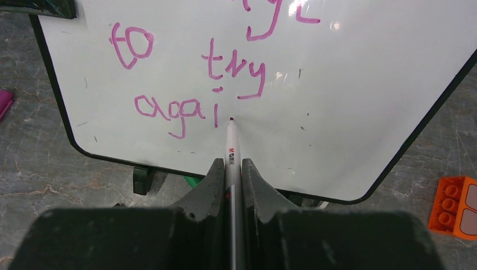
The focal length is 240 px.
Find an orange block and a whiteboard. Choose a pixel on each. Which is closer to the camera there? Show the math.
Orange block: at (453, 221), depth: about 24.7 cm
Whiteboard: at (328, 72), depth: about 16.9 cm
Depths: 16.9 < 24.7
Closer to the camera: whiteboard
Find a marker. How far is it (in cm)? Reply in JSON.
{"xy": [234, 256], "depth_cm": 8.1}
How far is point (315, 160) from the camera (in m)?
0.213
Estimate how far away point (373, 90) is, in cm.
17.3
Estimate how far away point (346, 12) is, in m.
0.147
